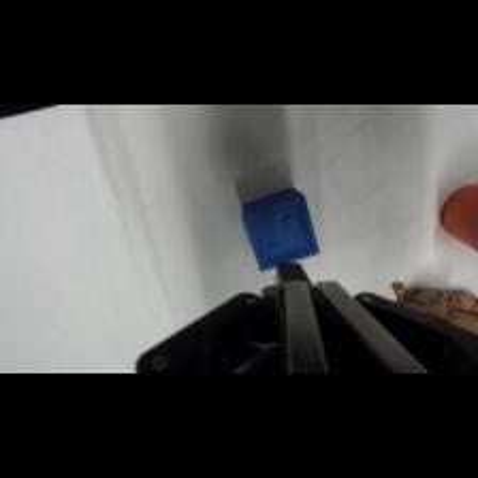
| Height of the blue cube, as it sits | 5 cm |
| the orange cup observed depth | 25 cm |
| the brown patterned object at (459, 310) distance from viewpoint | 25 cm |
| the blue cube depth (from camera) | 22 cm |
